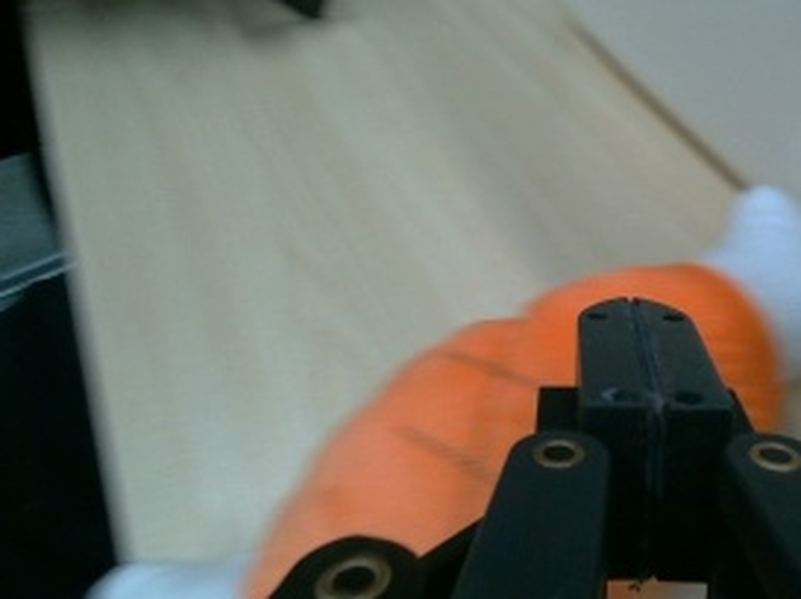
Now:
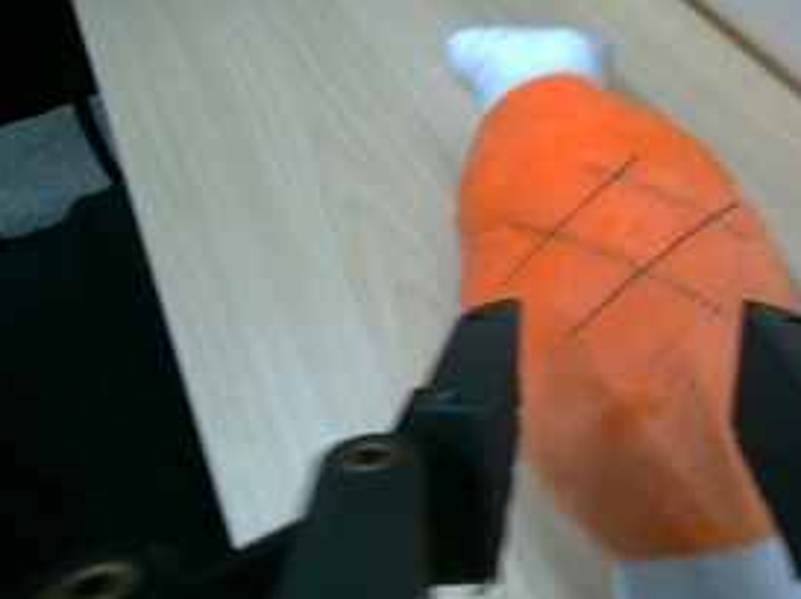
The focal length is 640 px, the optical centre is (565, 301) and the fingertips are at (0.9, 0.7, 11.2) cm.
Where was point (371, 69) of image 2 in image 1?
[350, 182]
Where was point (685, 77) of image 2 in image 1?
[675, 212]
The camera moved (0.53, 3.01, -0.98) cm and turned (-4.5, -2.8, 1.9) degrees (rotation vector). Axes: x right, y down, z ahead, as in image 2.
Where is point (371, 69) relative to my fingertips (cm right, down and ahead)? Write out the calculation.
Match in image 1: (350, 182)
Lens distortion: small
Without the rotation = (350, 182) rotated by (4.5, 2.8, -1.9) degrees = (376, 138)
Disparity in y = 138 - 69 = 69 px
Pixels from centre = 138 - 301 = -163 px
Depth = (focal length * move down - pixels from centre * move ahead) / disparity = (640 * 3.01 - (-163) * (-0.98)) / 69 = (1926.4 - 159.74) / 69 = 1766.66 / 69 = 25.6 cm
Right of the camera = (x - centre x) * depth / focal length = (371 - 565) * 25.6 / 640 = -7.8 cm
Down from the camera = (y - centre y) * depth / focal length = (69 - 301) * 25.6 / 640 = -9.3 cm
From the fingertips = (right, down, depth) - fingertips = (-7.8, -9.3, 25.6) - (0.9, 0.7, 11.2) = (-8.7, -10.0, 14.4) cm
Would the fingertips close on that exact spot? no
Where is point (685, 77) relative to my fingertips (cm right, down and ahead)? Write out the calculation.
Match in image 1: (675, 212)
Lens distortion: small
Without the rotation = (675, 212) rotated by (4.5, 2.8, -1.9) degrees = (705, 155)
Disparity in y = 155 - 77 = 78 px
Pixels from centre = 155 - 301 = -146 px
Depth = (focal length * move down - pixels from centre * move ahead) / disparity = (640 * 3.01 - (-146) * (-0.98)) / 78 = (1926.4 - 143.08) / 78 = 1783.32 / 78 = 22.9 cm
Right of the camera = (x - centre x) * depth / focal length = (685 - 565) * 22.9 / 640 = 4.3 cm
Down from the camera = (y - centre y) * depth / focal length = (77 - 301) * 22.9 / 640 = -8.0 cm
From the fingertips = (right, down, depth) - fingertips = (4.3, -8.0, 22.9) - (0.9, 0.7, 11.2) = (3.4, -8.7, 11.7) cm
Would the fingertips close on that exact spot? no
